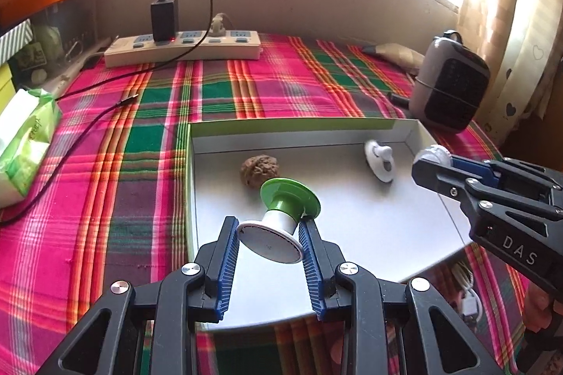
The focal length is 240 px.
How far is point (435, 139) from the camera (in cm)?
27.5
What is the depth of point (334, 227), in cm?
17.2
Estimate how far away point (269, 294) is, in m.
0.134
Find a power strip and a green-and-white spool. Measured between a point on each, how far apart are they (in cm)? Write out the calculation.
Power strip: pixel (236, 43), depth ≈ 32.8 cm
Green-and-white spool: pixel (286, 198), depth ≈ 11.5 cm
Difference across the image ≈ 20.3 cm
Depth difference = 32.8 - 11.5 = 21.3 cm
Distance = √(difference across the image² + depth difference²) = √(20.3² + 21.3²) = 29.4 cm
